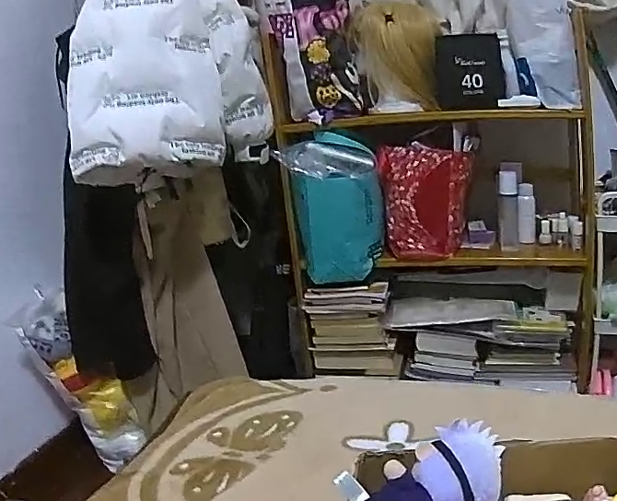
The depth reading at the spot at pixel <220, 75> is 1.08m.
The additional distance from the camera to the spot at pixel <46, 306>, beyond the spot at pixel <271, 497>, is 0.73m.
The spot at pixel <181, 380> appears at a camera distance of 1.33m.
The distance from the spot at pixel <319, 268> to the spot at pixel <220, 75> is 0.48m.
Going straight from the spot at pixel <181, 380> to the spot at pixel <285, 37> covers 0.84m.
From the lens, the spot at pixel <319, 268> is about 1.28m away.
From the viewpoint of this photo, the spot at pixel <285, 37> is 1.18m away.
